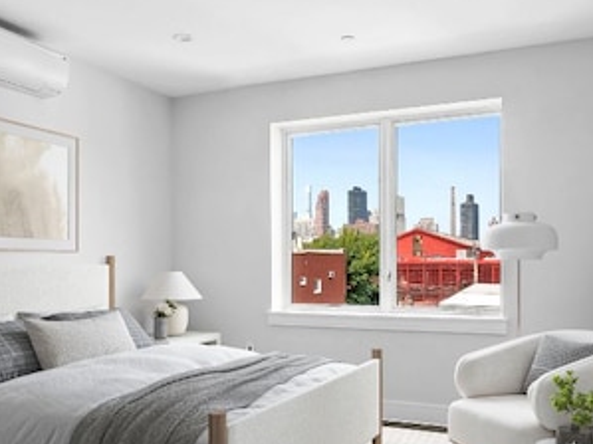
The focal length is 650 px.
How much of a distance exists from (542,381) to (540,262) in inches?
56.5

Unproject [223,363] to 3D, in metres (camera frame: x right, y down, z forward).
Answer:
(-0.40, 0.78, 3.47)

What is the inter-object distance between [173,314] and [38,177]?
141 centimetres

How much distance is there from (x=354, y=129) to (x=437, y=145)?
698 mm

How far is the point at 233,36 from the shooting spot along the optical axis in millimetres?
4279

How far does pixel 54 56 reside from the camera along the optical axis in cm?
419

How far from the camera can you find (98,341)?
361 cm

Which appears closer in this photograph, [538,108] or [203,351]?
[203,351]

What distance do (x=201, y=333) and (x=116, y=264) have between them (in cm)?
86

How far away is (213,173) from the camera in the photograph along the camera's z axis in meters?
5.50

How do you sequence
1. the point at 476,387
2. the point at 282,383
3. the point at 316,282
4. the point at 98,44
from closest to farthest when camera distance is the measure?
the point at 282,383, the point at 476,387, the point at 98,44, the point at 316,282

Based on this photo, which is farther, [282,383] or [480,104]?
[480,104]

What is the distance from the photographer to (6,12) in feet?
12.6

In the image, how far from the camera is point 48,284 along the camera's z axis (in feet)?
13.8

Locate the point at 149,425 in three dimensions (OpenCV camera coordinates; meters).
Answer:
(-0.55, 0.77, 2.36)

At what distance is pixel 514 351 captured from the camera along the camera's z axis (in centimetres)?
375

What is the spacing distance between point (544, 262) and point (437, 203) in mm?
928

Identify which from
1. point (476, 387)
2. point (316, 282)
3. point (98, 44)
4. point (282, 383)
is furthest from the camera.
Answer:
point (316, 282)

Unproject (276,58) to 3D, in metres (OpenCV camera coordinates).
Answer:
(-0.14, -1.14, 4.71)

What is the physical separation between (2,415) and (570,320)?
3.43 metres

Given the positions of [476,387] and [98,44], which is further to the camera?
[98,44]

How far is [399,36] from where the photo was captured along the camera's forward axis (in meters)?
4.29

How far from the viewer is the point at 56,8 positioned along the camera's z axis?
3.80 m
